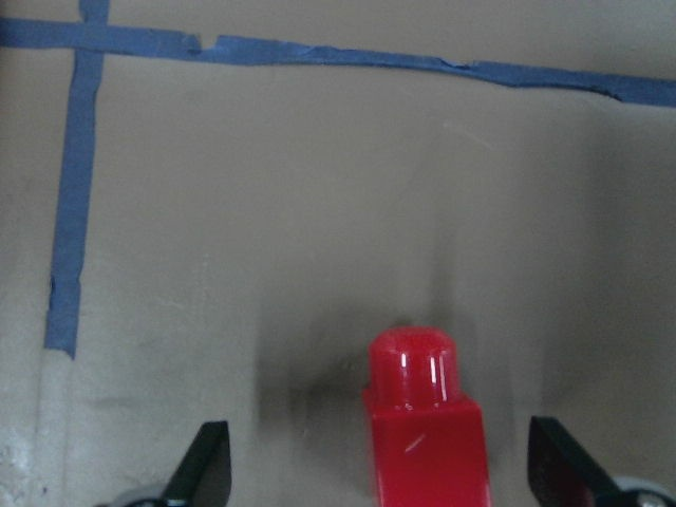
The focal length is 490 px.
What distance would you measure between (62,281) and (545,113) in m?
0.174

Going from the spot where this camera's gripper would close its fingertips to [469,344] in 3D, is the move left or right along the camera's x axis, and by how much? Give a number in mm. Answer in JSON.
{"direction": "right", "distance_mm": 33}

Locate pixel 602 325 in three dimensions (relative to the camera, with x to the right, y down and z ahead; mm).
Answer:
(92, 25, 172)

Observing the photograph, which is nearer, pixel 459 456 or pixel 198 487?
pixel 198 487

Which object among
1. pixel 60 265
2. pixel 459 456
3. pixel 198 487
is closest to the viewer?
pixel 198 487

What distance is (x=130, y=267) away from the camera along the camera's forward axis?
0.163 metres

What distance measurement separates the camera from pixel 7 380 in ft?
0.525

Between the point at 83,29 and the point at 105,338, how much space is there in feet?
0.342

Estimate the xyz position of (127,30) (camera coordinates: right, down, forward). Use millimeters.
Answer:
(-72, -76, 166)

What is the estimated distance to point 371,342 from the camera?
6.57 inches

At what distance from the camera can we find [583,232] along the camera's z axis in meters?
0.172

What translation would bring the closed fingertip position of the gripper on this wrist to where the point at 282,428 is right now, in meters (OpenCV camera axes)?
(-0.031, 0.001, 0.004)

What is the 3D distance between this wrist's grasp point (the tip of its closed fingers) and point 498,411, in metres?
0.043

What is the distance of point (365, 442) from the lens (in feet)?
0.545

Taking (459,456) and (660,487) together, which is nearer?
(459,456)

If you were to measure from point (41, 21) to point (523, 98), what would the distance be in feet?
0.547

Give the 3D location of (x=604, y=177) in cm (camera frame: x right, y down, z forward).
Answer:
(9.3, -2.7, 17.3)

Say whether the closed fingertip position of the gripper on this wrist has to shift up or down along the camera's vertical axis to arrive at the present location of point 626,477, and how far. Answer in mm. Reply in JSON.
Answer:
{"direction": "down", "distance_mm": 21}

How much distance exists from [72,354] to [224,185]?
0.075 meters

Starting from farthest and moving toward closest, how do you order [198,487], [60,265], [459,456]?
[60,265] > [459,456] > [198,487]

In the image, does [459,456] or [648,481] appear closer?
[459,456]

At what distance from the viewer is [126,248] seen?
0.163 meters

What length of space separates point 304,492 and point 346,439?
0.022 metres

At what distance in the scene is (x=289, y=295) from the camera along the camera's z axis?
0.166 metres

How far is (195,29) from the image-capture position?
16.7 centimetres

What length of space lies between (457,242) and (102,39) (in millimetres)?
139

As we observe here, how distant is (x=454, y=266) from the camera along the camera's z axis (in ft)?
0.556
